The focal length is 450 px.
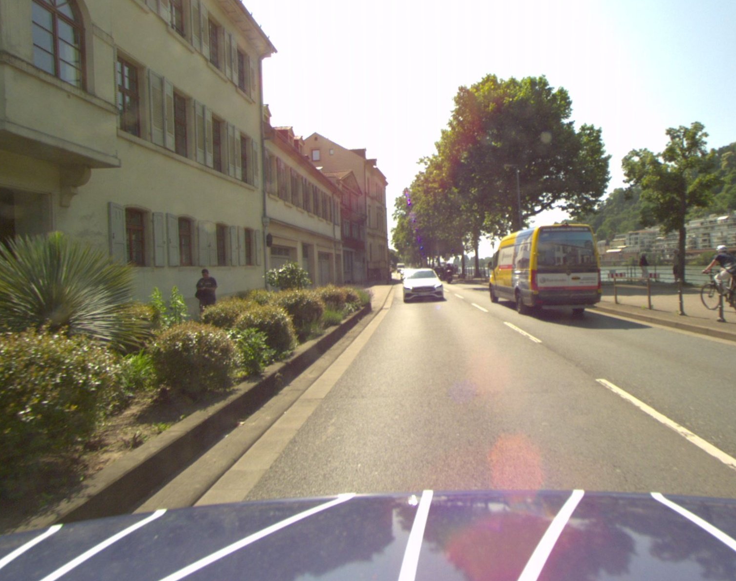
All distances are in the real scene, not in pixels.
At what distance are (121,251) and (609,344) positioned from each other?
36.5 ft

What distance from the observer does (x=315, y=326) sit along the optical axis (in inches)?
348

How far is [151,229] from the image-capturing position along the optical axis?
492 inches

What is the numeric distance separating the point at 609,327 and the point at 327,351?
699 centimetres

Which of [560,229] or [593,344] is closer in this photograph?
[593,344]

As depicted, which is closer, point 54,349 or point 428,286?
point 54,349

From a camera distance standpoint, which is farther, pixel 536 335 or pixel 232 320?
pixel 536 335

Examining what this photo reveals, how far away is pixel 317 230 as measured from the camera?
1147 inches

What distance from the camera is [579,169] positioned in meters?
29.0

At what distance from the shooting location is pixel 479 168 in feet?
91.8

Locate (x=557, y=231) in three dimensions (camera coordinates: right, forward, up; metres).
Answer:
(5.05, 11.09, 1.54)

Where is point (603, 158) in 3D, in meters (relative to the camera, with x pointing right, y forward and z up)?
(16.54, 28.66, 9.21)

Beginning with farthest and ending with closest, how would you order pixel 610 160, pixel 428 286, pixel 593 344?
pixel 610 160
pixel 428 286
pixel 593 344

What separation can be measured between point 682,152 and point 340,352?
21.7 meters

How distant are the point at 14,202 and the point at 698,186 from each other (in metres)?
23.4

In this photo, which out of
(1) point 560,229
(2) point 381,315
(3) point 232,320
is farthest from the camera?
(2) point 381,315

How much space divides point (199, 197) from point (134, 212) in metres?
3.10

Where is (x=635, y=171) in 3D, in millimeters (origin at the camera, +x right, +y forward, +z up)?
(13086, 19802, 5776)

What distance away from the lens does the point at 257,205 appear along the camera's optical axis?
19.2 m

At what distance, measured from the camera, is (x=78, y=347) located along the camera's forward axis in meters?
4.27

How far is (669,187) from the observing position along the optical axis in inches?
719

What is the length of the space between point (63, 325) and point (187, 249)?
1067cm

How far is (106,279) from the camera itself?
4428mm
